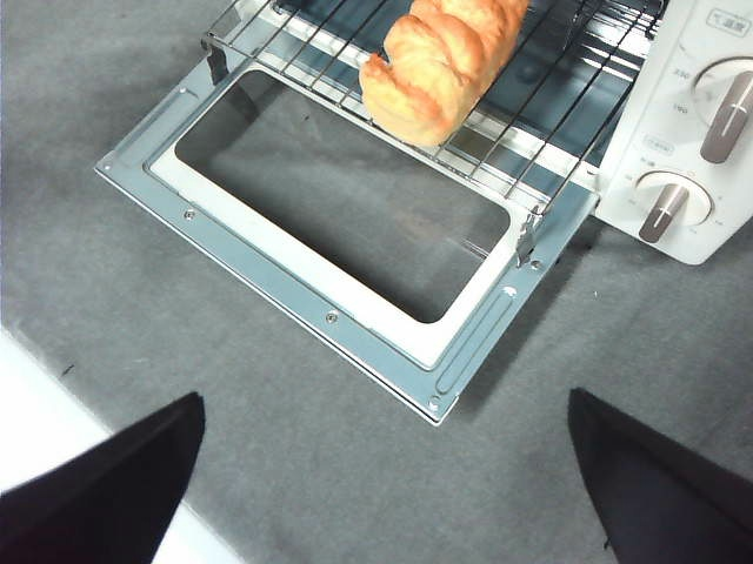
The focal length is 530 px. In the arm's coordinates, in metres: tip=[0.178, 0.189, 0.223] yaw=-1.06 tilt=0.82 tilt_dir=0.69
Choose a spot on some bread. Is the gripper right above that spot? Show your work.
Bread: at (441, 59)
Where the gripper would land: (450, 479)
Error right in the picture ≈ 0.014 m
Error up in the picture ≈ 0.184 m
Picture right, in the arm's axes = (cos(yaw), sin(yaw)) = (cos(-1.06), sin(-1.06)) = (0.489, -0.872)
Picture up, in the arm's axes = (-sin(yaw), cos(yaw)) = (0.872, 0.489)
Move = error right · picture right + error up · picture up = 0.014 · (0.489, -0.872) + 0.184 · (0.872, 0.489) = (0.167, 0.078) m
Goal = tip + move = (0.178, 0.189) + (0.167, 0.078) = (0.345, 0.267) m
Length of the move = √(0.167² + 0.078²) = 0.184 m
Lined up (within 0.02 m)? 0.184 ≥ 0.02, so no
